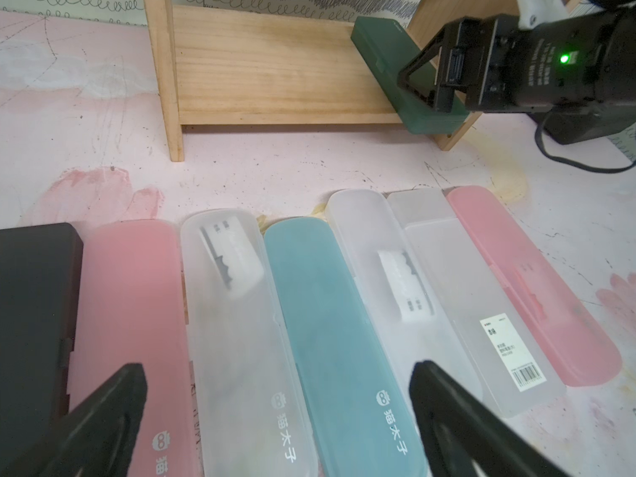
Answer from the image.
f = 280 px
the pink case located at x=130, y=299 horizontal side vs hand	left
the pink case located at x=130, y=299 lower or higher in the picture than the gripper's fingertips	higher
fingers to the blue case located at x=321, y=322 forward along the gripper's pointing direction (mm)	118
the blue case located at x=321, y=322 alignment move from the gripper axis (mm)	38 to the right, then 98 down
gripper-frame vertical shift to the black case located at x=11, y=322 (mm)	61 down
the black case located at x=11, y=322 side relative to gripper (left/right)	left
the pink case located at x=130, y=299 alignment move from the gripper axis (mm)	117 to the left, then 67 down
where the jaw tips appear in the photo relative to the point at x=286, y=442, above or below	above
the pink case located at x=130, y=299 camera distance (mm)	223
